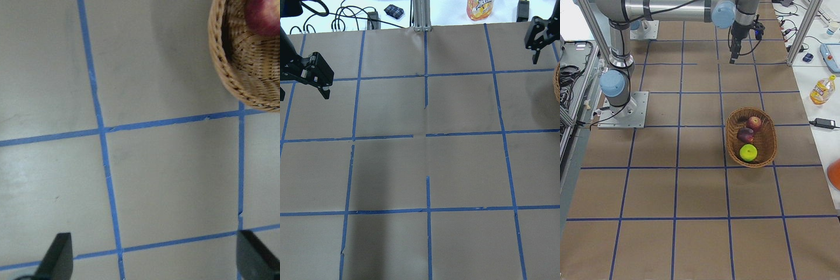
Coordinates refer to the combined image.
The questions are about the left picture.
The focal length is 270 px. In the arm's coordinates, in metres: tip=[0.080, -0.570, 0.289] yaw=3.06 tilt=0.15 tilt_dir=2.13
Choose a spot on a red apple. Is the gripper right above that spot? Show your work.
Red apple: at (278, 15)
Spot straight below the gripper: (123, 135)
Error right in the image ≈ 0.198 m
Error up in the image ≈ 0.166 m
Image right, in the arm's axes = (cos(yaw), sin(yaw)) = (cos(3.06), sin(3.06)) = (-0.997, 0.082)
Image up, in the arm's axes = (-sin(yaw), cos(yaw)) = (-0.082, -0.997)
Move = error right × image right + error up × image up = 0.198 × (-0.997, 0.082) + 0.166 × (-0.082, -0.997) = (-0.211, -0.149) m
Goal = tip + move = (0.080, -0.570) + (-0.211, -0.149) = (-0.131, -0.719) m
Distance to move = √((-0.211)² + (-0.149)²) = 0.258 m
Lined up (within 0.02 m)? 0.258 ≥ 0.02, so no
